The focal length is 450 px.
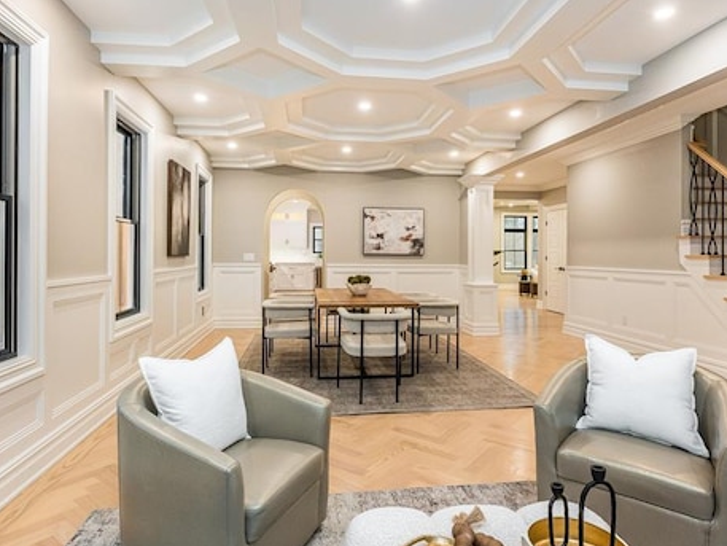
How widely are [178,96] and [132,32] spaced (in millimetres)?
1282

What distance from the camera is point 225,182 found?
24.9ft

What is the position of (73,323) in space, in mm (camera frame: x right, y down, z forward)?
(-1894, 330, 2989)

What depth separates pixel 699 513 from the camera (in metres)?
1.61

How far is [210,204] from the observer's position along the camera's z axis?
726 cm

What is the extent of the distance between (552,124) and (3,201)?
195 inches

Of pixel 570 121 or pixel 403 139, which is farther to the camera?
pixel 403 139

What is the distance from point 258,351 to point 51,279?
3.22 metres

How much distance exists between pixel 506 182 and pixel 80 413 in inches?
318

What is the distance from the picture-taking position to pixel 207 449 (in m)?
1.42

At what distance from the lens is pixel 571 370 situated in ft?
7.24

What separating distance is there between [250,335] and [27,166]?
185 inches

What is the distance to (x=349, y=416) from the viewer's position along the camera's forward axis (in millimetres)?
3483

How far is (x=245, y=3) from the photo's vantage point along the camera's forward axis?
2622 millimetres

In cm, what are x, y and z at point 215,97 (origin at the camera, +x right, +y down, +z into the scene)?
(-148, -176, 451)

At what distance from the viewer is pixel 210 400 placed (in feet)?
5.91

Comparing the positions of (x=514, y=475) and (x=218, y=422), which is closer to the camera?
(x=218, y=422)

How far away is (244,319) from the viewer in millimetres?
7608

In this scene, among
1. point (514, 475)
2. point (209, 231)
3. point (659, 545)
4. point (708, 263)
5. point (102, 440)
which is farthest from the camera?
point (209, 231)

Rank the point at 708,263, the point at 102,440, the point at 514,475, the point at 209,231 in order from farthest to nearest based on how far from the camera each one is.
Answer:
the point at 209,231 > the point at 708,263 > the point at 102,440 > the point at 514,475

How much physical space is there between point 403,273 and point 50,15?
6147 millimetres

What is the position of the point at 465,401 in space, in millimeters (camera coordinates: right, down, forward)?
(842, 1061, 3776)

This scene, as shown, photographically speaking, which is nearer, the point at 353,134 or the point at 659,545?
the point at 659,545
